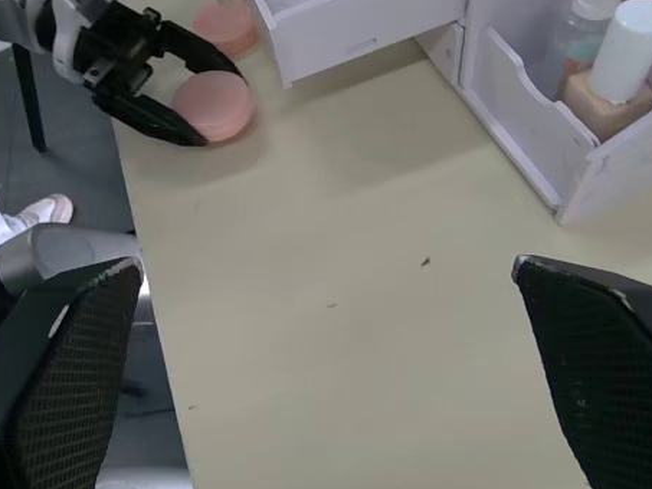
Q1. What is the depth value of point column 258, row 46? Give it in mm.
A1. It's 434 mm away.

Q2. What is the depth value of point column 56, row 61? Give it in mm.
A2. It's 355 mm away.

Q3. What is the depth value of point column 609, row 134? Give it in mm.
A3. It's 300 mm away.

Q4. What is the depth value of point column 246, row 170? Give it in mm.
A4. It's 377 mm away.

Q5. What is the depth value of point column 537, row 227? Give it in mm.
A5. It's 342 mm away.

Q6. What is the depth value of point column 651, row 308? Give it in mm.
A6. It's 76 mm away.

